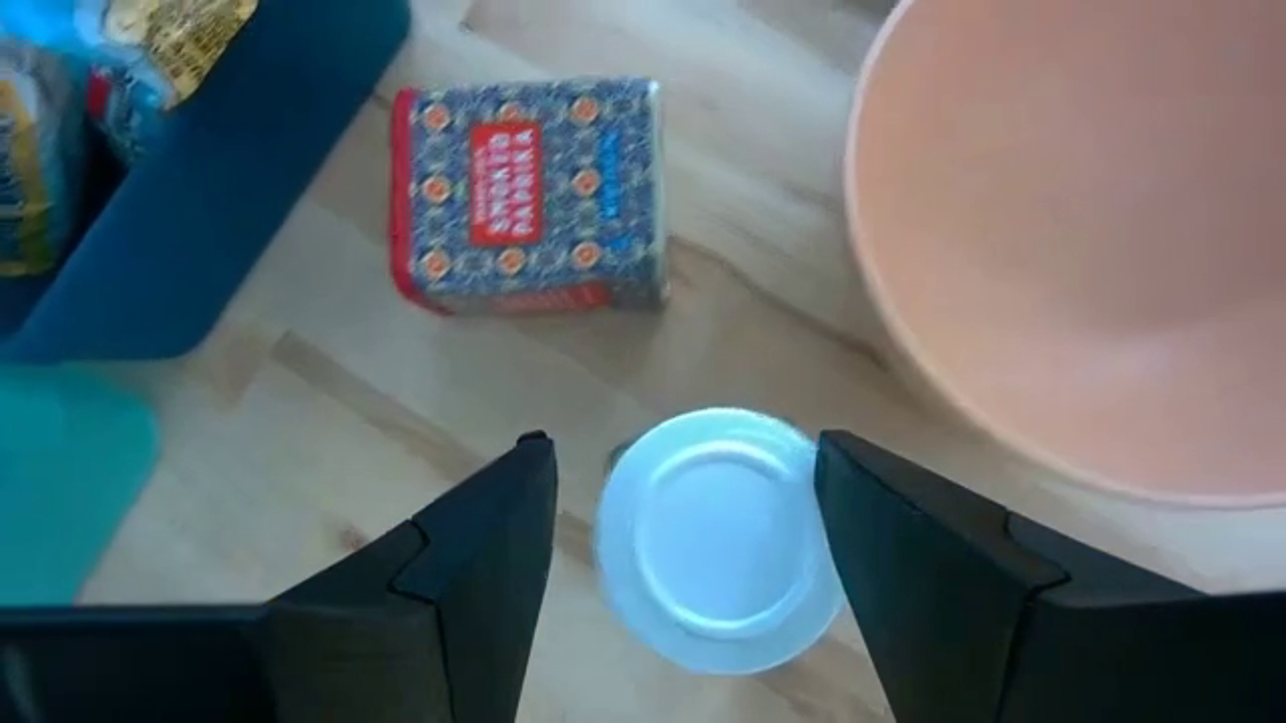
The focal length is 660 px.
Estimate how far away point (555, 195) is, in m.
0.190
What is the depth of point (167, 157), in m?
0.183
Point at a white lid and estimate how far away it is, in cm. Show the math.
Pixel: (720, 581)
Edge pixels: (690, 414), (736, 673)
Apparent size = √((736 − 690)² + (673 − 414)²) = 263 px
Physical size ≈ 4.4 cm
Distance = focal length × physical size ÷ apparent size = 660 × 4.4 ÷ 263 = 11.0 cm
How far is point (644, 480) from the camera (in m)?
0.114
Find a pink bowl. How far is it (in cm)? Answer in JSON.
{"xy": [1065, 177], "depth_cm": 20.7}
